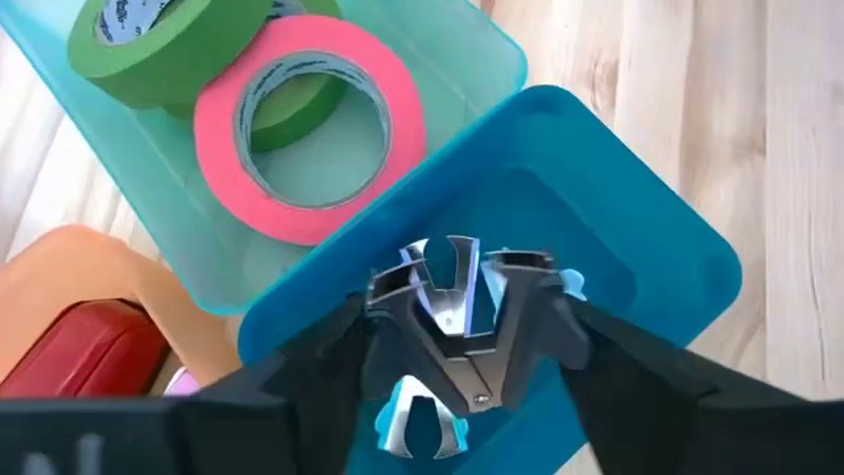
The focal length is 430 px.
Operator: What is the green tape roll at (145, 38)'s position relative to the fingertips, in the tool frame (inches)?
Robot: Left 5.6 inches, up 3.0 inches, forward 4.7 inches.
Operator: Tell me how far the end effector's fingertips are from the pink tape roll at (310, 126). (Unit: inches)
Robot: 7.4 inches.
